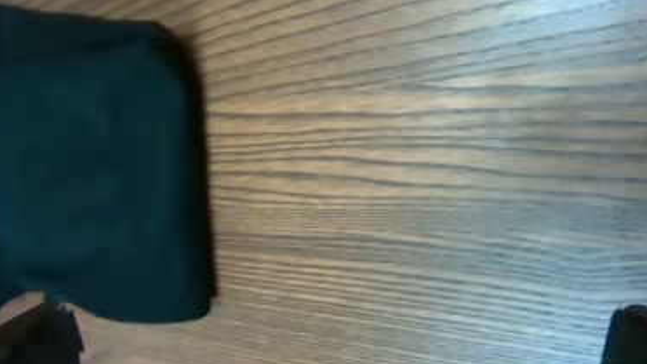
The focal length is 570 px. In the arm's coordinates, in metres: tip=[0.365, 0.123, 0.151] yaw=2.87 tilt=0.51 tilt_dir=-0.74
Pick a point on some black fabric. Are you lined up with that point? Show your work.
Black fabric: pixel (0, 162)
Spot straight below the gripper: (512, 141)
Offset right in the picture ≈ -0.288 m
Offset up in the picture ≈ -0.037 m
Picture right, in the arm's axes = (cos(yaw), sin(yaw)) = (cos(2.87), sin(2.87)) = (-0.963, 0.268)
Picture up, in the arm's axes = (-sin(yaw), cos(yaw)) = (-0.268, -0.963)
Move = offset right × picture right + offset up × picture up = -0.288 × (-0.963, 0.268) + (-0.037) × (-0.268, -0.963) = (0.287, -0.042) m
New position = tip + move = (0.365, 0.123) + (0.287, -0.042) = (0.652, 0.081) m
Length of the move = √(0.287² + (-0.042)²) = 0.290 m
Lined up (within 0.02 m)? 0.290 ≥ 0.02, so no
